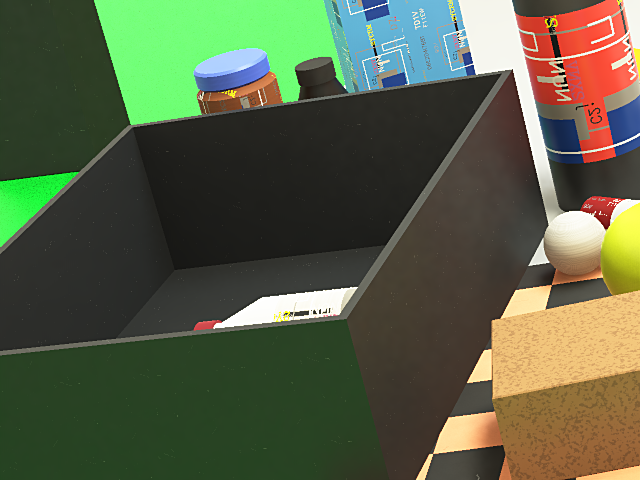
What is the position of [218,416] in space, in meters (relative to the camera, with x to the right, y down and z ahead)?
(-0.057, 0.099, 1.223)

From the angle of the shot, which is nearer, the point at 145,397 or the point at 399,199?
the point at 145,397

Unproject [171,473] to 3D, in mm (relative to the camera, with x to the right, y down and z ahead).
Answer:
(-85, 133, 1249)

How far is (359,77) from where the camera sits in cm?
168.9

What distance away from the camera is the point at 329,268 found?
1582 mm

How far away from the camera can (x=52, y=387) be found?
124.9 cm

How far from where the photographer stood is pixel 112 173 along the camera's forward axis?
1583 mm

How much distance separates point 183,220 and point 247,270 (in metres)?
0.065

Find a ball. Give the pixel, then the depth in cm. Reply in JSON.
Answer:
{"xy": [574, 242], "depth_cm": 143.7}

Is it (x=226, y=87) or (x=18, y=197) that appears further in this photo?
(x=18, y=197)

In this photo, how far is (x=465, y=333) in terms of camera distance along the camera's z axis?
135.7 centimetres

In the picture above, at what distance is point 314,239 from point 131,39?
3820 mm

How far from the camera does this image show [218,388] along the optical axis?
1215mm

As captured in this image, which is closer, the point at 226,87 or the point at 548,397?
the point at 548,397

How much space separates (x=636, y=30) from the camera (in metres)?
1.950

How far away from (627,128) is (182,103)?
3230 millimetres

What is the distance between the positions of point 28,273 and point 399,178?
285 mm

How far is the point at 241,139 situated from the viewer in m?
1.598
